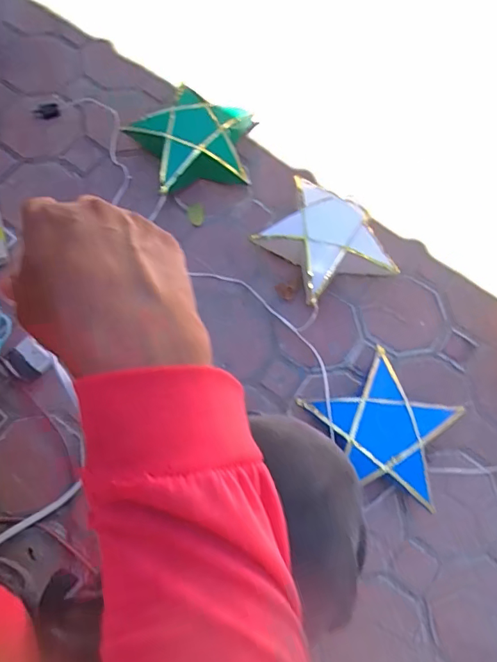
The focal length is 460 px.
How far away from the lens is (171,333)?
0.183 m

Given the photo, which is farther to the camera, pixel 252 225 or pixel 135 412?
pixel 252 225

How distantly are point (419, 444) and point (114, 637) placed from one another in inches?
23.44

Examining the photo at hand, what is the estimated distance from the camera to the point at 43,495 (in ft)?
2.359

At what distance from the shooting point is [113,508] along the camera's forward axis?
0.171 meters

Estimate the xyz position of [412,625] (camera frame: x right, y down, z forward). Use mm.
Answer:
(251, 451, 711)

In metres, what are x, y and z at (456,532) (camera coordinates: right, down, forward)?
(0.336, 0.327, 0.751)

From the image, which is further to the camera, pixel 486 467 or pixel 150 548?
pixel 486 467

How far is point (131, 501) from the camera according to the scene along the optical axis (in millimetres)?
169

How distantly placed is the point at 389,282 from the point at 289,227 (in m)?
0.209

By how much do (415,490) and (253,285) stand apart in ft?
1.433

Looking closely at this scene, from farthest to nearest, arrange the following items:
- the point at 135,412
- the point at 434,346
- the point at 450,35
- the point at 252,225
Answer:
the point at 450,35 → the point at 252,225 → the point at 434,346 → the point at 135,412

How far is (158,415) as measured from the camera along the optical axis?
0.172m

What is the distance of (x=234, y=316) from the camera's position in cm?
83.7

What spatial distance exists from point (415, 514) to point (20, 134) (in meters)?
1.012

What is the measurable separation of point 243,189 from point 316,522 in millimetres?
767

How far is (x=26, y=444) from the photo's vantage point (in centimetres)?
74.5

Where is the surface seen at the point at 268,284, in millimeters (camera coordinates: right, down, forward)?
(36, -86, 857)

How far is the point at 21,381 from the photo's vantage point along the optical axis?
763 millimetres

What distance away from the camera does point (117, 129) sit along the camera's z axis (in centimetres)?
90.1

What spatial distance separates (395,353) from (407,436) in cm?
18.2

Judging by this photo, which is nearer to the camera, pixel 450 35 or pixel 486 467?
pixel 486 467

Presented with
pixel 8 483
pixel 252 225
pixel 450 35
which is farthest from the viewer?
pixel 450 35
